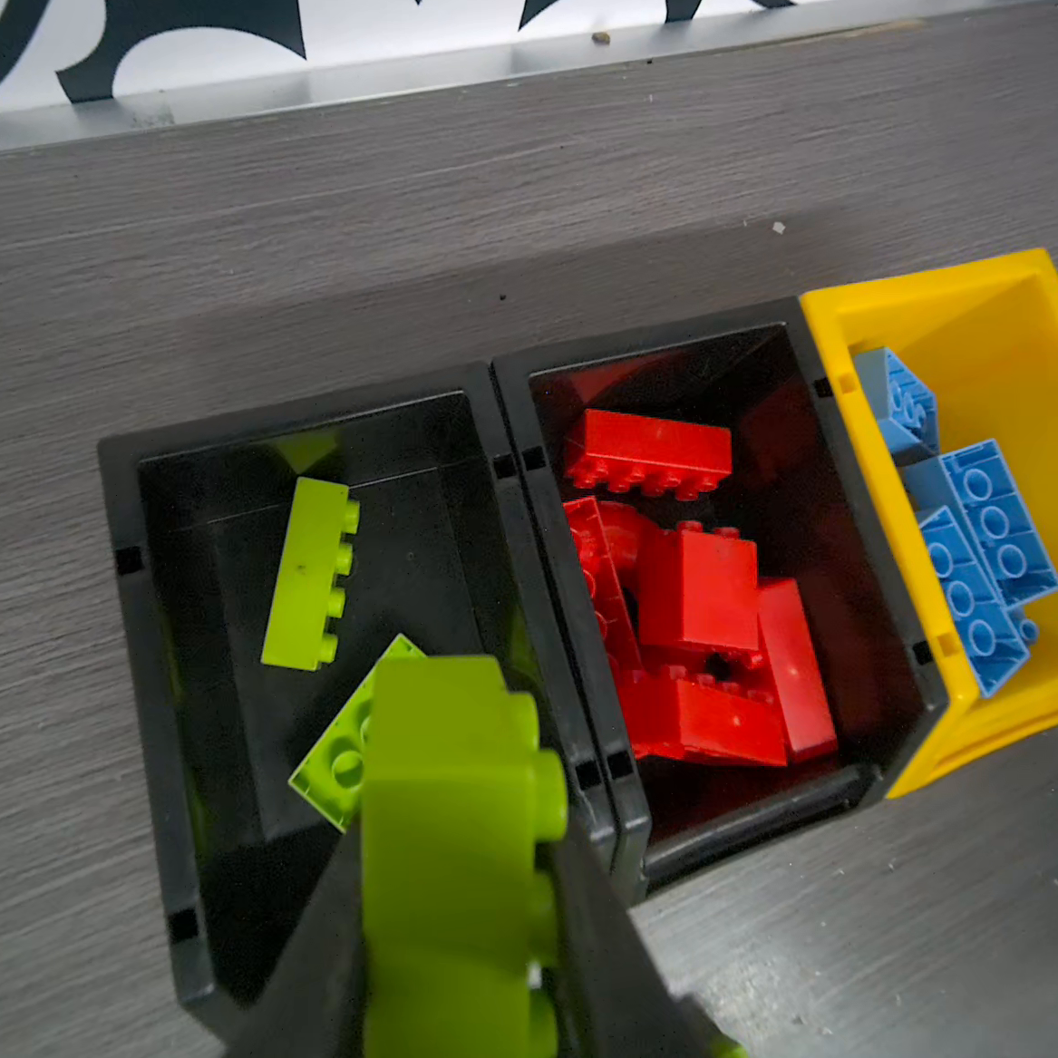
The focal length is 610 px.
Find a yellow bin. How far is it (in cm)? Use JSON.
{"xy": [978, 326], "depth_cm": 26.9}
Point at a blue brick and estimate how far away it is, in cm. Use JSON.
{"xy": [906, 409], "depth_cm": 26.4}
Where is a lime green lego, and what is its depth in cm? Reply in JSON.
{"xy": [325, 515], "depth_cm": 22.7}
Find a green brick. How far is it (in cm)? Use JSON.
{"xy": [332, 768], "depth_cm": 22.4}
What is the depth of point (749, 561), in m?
0.23
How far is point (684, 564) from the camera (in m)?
0.22
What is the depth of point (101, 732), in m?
0.23
